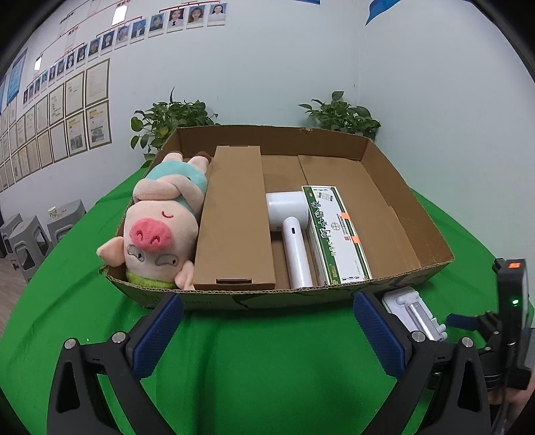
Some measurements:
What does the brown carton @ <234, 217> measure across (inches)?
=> 3.3
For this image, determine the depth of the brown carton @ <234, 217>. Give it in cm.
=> 25.6
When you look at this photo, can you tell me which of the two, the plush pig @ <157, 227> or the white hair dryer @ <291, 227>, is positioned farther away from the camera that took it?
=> white hair dryer
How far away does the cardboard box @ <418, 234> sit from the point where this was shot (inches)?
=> 12.6
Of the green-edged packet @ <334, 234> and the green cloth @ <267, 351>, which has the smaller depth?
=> green cloth
